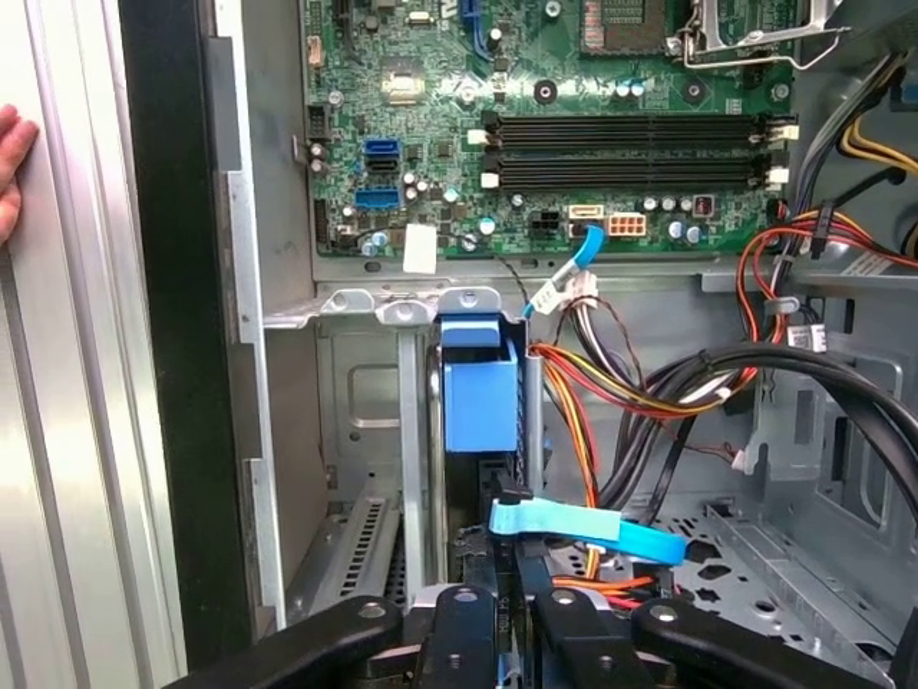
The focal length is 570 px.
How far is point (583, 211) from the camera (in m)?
0.296
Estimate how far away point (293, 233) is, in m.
0.272
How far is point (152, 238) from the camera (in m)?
0.142
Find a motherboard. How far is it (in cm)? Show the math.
Pixel: (502, 125)
Endpoints: (307, 129), (793, 129)
Apparent size = 793 - 307 = 486 px
True size ~ 24.4 cm
Distance = focal length * true size / apparent size = 570 * 24.4 / 486 = 28.6 cm
